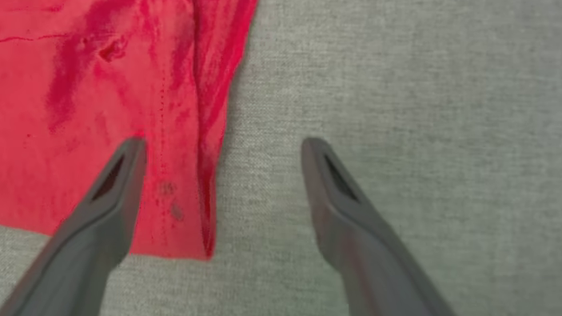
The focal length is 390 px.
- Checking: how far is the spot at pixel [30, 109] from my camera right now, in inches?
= 5.4
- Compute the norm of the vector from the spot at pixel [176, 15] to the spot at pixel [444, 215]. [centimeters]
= 11.7
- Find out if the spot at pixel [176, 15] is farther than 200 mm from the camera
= No
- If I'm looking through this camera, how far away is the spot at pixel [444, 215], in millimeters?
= 144
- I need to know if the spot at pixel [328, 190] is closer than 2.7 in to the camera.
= No
